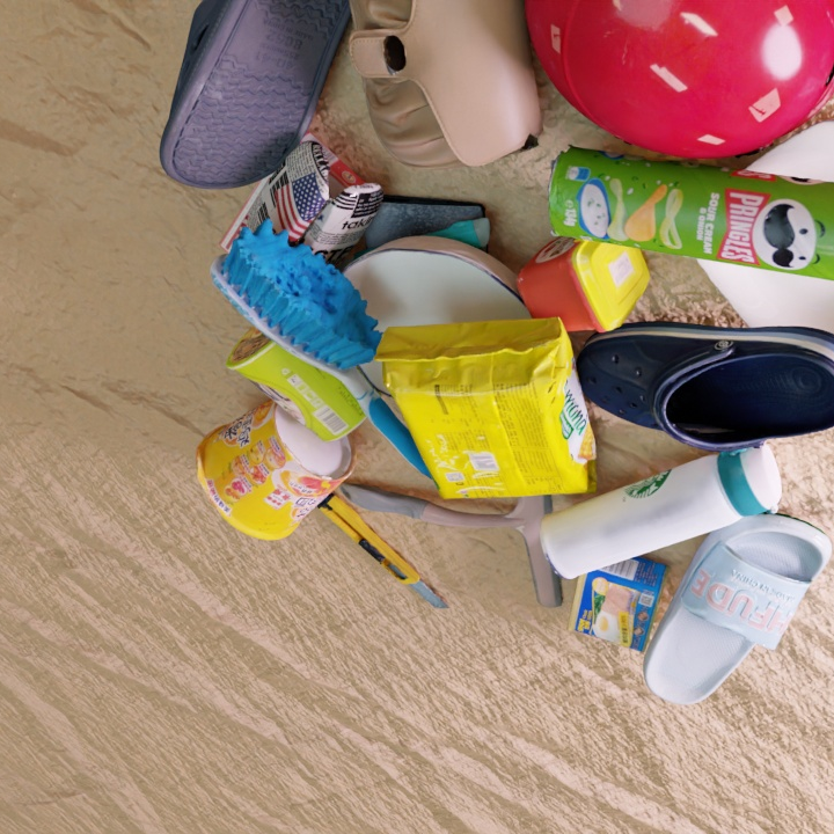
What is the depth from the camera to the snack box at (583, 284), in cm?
87.1
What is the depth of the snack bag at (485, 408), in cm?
92.8
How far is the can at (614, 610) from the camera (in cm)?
107.6
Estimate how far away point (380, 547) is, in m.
1.192
